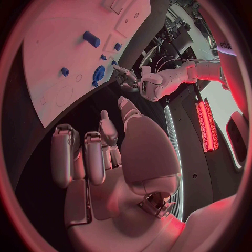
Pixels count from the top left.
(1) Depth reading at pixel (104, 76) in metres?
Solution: 0.324
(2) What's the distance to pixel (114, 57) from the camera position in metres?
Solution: 0.268
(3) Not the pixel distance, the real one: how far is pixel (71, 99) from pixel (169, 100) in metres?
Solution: 3.077
